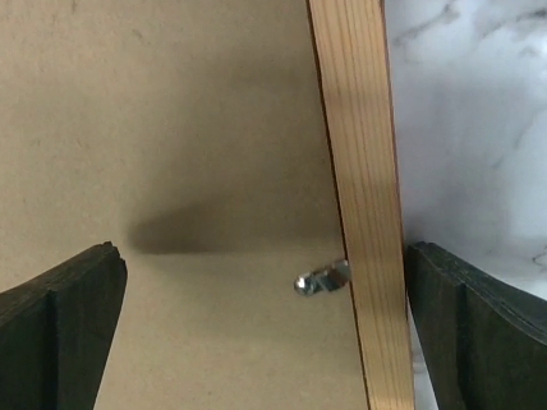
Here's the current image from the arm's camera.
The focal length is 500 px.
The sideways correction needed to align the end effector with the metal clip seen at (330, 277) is 2.0 centimetres right.
